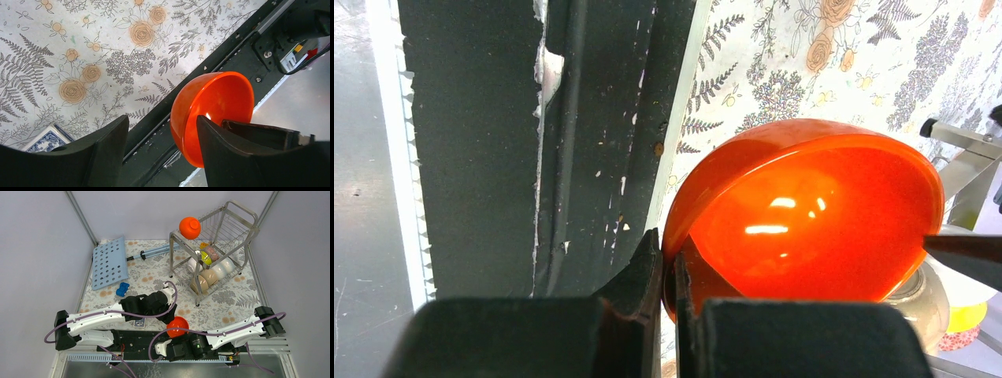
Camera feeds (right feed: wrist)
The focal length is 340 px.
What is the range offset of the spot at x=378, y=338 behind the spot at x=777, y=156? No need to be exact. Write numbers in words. Four inches.
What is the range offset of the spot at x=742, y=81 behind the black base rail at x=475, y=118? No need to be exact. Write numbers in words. Three inches.
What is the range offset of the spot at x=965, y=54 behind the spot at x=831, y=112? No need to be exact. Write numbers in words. Three inches.
